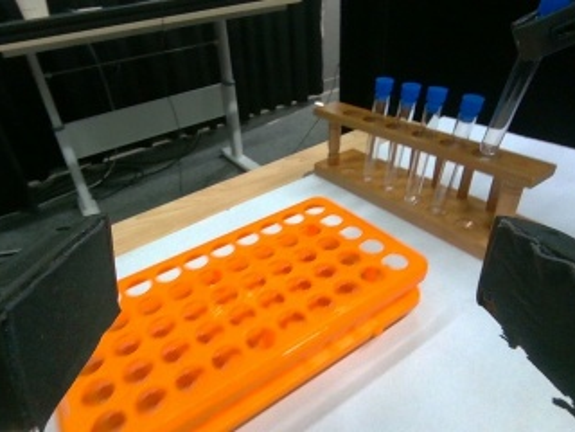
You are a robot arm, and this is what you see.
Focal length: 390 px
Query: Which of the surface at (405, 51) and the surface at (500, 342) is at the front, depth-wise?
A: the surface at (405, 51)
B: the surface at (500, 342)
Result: B: the surface at (500, 342)
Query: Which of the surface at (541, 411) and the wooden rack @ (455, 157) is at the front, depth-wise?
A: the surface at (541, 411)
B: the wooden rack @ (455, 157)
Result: A: the surface at (541, 411)
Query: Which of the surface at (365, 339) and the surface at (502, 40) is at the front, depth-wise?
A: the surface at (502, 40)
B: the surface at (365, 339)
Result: B: the surface at (365, 339)
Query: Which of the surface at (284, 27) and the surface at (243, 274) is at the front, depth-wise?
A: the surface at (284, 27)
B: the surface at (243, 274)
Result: B: the surface at (243, 274)
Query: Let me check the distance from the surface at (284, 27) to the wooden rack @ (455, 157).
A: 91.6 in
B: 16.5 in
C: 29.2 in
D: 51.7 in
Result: A: 91.6 in
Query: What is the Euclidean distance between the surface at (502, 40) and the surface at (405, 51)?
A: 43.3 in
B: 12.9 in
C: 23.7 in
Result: B: 12.9 in
